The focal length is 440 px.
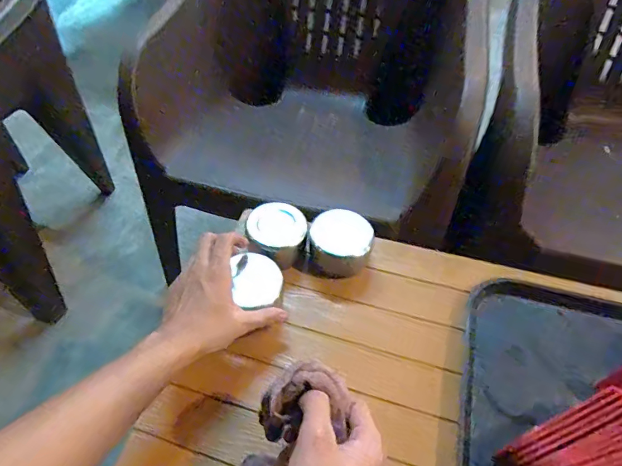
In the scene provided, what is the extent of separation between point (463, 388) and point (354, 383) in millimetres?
115

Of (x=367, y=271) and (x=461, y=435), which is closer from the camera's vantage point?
(x=461, y=435)

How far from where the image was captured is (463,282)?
0.572 m

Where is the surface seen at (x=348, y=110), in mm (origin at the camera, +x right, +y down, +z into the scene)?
(67, -222, 813)

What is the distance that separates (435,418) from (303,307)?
0.193m

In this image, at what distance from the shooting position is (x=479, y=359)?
20.22 inches

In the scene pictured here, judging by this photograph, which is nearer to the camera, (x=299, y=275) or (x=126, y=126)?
(x=299, y=275)

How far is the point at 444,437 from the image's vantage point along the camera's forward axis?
1.494 ft

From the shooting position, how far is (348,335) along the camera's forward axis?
1.807 ft

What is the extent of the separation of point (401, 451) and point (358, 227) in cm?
26.1

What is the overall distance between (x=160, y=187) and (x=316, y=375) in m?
0.571

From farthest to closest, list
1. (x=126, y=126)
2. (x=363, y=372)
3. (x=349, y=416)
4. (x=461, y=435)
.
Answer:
(x=126, y=126) > (x=363, y=372) > (x=461, y=435) > (x=349, y=416)

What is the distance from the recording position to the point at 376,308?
577 mm

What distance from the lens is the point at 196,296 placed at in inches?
17.79

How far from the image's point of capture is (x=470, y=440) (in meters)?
0.456

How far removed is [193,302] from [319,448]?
203 mm

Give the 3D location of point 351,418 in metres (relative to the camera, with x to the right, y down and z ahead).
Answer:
(0.033, 0.153, 0.369)

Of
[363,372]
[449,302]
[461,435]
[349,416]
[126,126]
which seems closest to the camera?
[349,416]

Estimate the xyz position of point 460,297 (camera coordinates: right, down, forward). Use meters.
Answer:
(0.183, 0.080, 0.562)

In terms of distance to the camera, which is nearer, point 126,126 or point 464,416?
point 464,416

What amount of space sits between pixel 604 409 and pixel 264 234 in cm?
39.4

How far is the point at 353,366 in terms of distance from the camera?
0.514 m

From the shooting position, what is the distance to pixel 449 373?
50.6 centimetres
